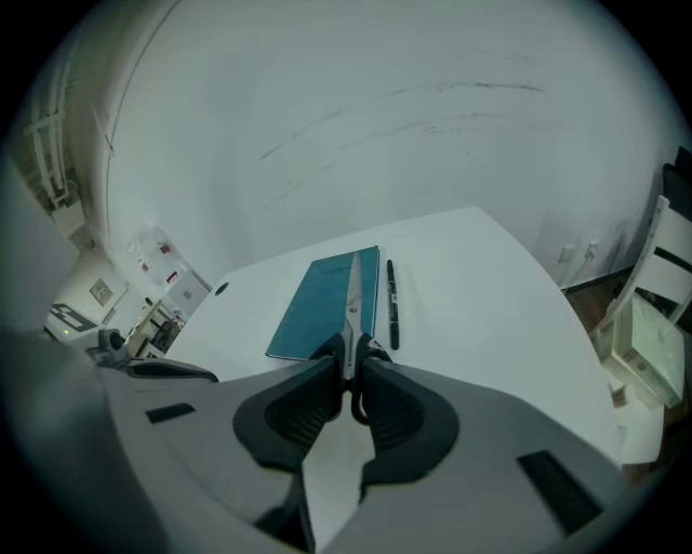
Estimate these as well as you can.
[INFO] distance from camera to the surface at (238, 322): 31.2 centimetres
[INFO] estimated depth of the notebook: 24.2 centimetres
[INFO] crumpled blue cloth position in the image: not in this picture
